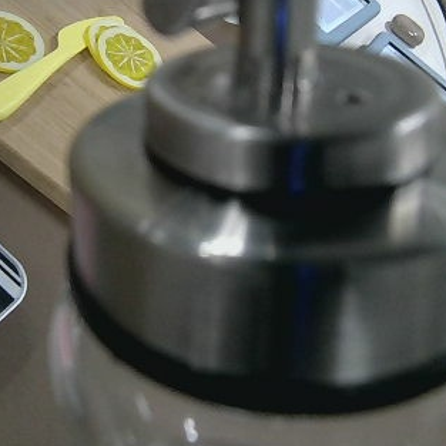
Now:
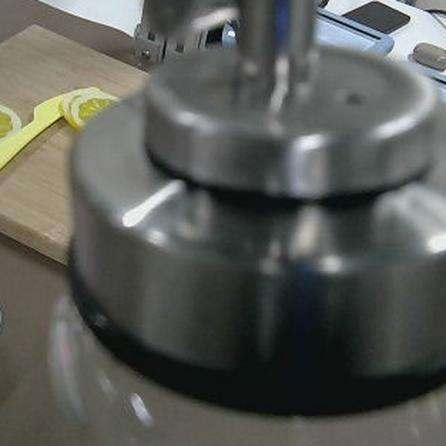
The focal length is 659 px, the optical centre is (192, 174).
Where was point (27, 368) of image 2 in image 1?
[43, 335]
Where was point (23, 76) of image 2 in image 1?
out of view
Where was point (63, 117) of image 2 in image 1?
[87, 49]
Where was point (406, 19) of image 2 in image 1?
out of view
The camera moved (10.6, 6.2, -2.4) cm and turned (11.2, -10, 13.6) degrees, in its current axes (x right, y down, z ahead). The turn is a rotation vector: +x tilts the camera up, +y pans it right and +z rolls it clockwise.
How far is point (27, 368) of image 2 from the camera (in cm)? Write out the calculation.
In image 1: (43, 335)
Lens distortion: small
With the camera's turn undone = (43, 335) rotated by (-11.2, 10, -13.6) degrees = (213, 494)
Shift in x = 213 - 27 = 186 px
Pixels from centre = 213 - 192 = 21 px
Depth = (focal length * move right - pixels from centre * move ahead) / shift = (659 * 10.6 - 21 * (-2.4)) / 186 = (6985.4 - (-50.4)) / 186 = 7035.8 / 186 = 37.8 cm
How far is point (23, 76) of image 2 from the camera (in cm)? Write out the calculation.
In image 1: out of view, so can't triangulate
Estimated depth: about 58.6 cm
